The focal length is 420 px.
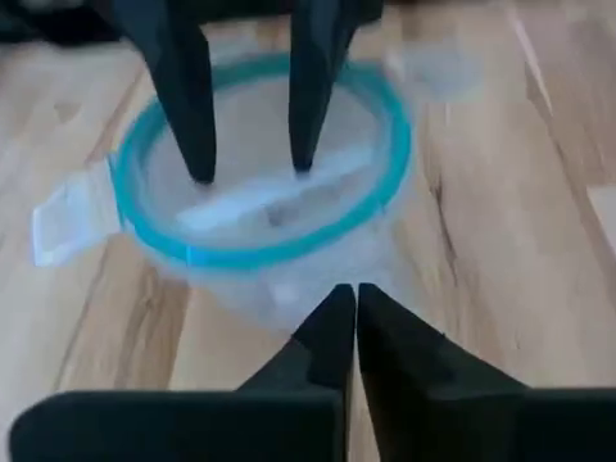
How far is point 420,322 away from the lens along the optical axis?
0.08 meters

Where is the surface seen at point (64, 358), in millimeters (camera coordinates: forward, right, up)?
(209, -121, -64)

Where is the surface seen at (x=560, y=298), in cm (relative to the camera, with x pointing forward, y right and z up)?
(19.0, 11.7, -3.1)

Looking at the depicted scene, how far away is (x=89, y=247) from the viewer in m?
0.25

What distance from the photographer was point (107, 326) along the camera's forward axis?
8.53 inches

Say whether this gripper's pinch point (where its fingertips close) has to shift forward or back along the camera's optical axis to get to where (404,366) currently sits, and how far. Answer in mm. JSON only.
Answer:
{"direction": "back", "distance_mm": 43}

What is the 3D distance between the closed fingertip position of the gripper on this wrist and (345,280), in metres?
0.10

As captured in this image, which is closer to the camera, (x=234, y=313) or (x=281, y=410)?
(x=281, y=410)

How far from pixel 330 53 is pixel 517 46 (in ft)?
0.75

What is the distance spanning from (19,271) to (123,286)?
71mm

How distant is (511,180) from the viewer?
235 millimetres

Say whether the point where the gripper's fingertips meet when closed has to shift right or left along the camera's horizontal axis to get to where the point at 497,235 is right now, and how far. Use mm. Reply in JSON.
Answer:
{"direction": "right", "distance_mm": 86}

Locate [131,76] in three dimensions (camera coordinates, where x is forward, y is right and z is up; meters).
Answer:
(0.358, -0.150, 0.132)

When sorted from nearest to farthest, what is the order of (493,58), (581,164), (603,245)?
(603,245)
(581,164)
(493,58)

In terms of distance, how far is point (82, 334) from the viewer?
216 millimetres

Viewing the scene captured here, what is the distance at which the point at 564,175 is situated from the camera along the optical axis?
0.759 feet

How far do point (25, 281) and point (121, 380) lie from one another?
3.79 inches

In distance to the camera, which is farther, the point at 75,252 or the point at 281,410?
the point at 75,252

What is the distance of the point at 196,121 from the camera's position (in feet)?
0.53

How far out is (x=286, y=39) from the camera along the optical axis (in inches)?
14.18

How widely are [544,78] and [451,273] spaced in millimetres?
175

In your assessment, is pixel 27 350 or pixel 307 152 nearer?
pixel 307 152

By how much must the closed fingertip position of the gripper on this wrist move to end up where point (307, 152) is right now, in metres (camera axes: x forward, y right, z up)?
(0.049, -0.013, 0.048)

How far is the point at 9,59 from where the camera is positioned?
1.333 feet

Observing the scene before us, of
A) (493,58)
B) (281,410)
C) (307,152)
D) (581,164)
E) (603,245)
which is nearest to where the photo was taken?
(281,410)

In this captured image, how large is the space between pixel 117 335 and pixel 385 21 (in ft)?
1.04

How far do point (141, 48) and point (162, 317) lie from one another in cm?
12.7
